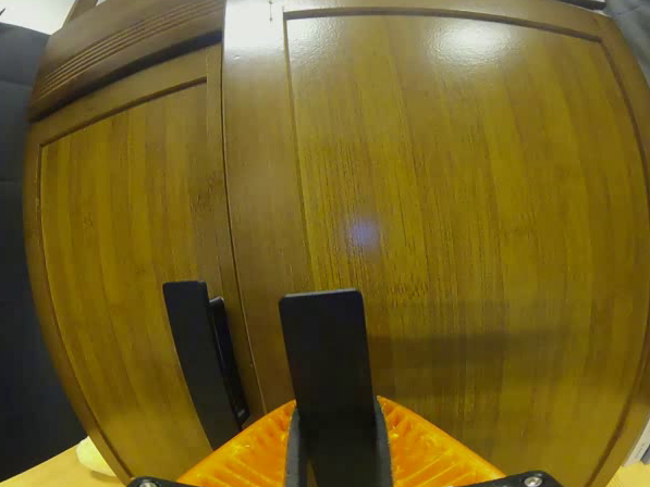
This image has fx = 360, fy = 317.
> How far is point (444, 300) located from point (158, 17), in cm?
Approximately 23.5 centimeters.
> ok so point (629, 204) and point (444, 477), which one is further away from the camera in this shot
Point (629, 204) is the farther one.
> I need to know: is point (198, 481) nearer the camera than point (525, 304) is?
yes
> what is distance of point (158, 17) to the camera
Report lengths in cm.
Close to 14.9 centimeters.
> How much distance separates the camera from point (217, 113), in cm?
I'd estimate 14.6 centimeters.
